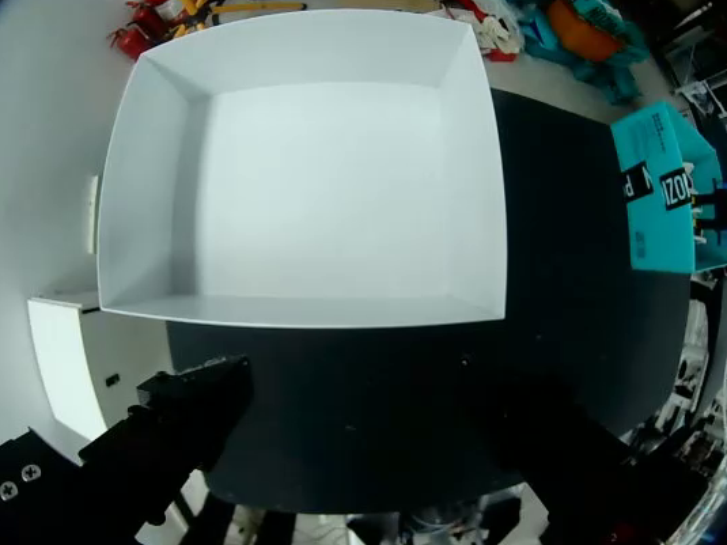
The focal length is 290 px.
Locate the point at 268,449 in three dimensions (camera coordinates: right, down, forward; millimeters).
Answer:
(-138, 265, 353)

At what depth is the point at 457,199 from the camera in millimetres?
310

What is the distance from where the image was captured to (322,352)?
34.8cm

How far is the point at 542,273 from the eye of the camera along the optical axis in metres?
0.357

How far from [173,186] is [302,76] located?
234 millimetres

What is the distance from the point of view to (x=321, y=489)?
0.361 meters

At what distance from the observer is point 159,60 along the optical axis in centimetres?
21.1

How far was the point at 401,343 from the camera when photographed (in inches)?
13.83

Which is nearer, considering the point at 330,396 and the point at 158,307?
the point at 158,307

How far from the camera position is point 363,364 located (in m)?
0.351

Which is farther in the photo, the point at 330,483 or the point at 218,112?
the point at 330,483

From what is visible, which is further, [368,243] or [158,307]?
[368,243]

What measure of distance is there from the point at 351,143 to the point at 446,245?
0.175m

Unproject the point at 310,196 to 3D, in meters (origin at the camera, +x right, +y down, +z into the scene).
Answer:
(-0.064, -0.093, 0.338)

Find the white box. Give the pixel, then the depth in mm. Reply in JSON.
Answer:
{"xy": [306, 174], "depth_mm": 336}

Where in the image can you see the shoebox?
[662, 195]

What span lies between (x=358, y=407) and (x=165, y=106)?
0.481 m

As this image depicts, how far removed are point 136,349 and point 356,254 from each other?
988 millimetres

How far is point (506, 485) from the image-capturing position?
1.235 feet
